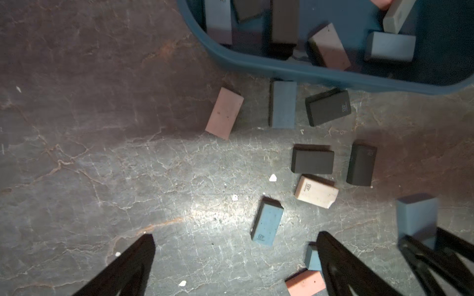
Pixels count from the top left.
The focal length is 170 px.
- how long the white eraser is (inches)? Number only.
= 1.8
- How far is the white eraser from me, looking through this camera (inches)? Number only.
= 7.4
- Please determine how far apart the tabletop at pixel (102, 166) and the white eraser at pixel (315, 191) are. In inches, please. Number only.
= 9.1
